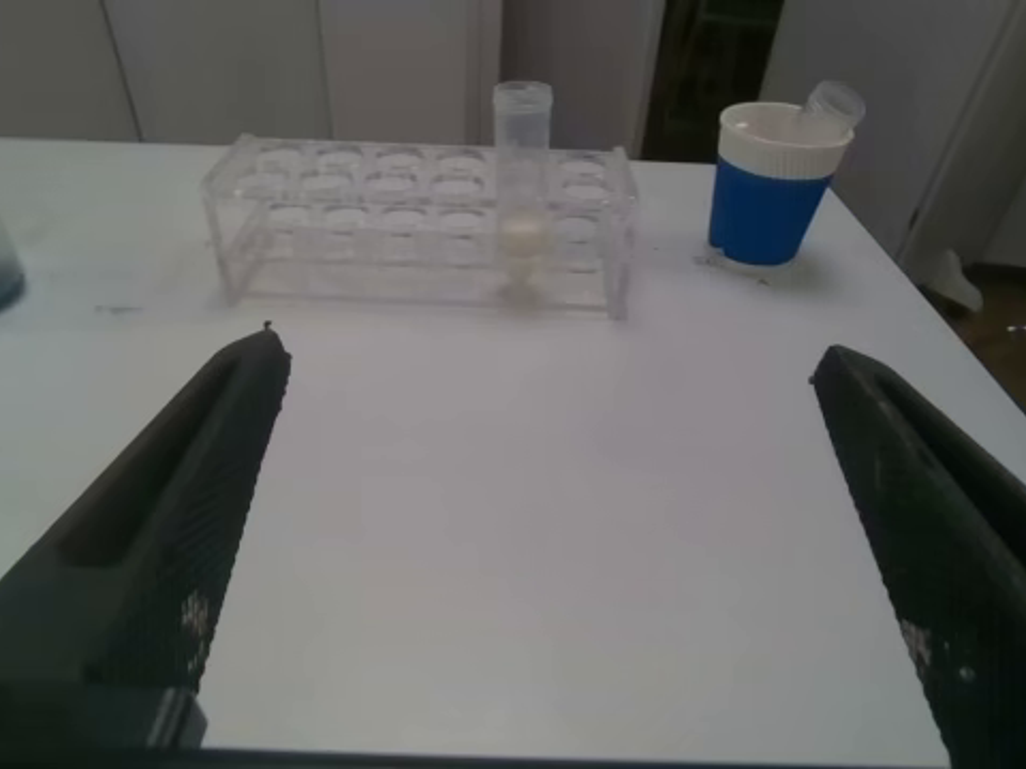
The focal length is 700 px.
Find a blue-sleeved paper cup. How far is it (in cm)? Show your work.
Pixel: (776, 163)
Edges: (726, 257), (796, 106)
Span in the image = √((796 - 726)² + (257 - 106)²) = 166 px
Physical span ≈ 10.4 cm
Distance from the camera = focal length · physical span / span in the image = 700 · 10.4 / 166 = 43.9 cm
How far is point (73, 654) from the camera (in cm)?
6.5
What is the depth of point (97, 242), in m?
0.467
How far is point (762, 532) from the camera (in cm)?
29.3
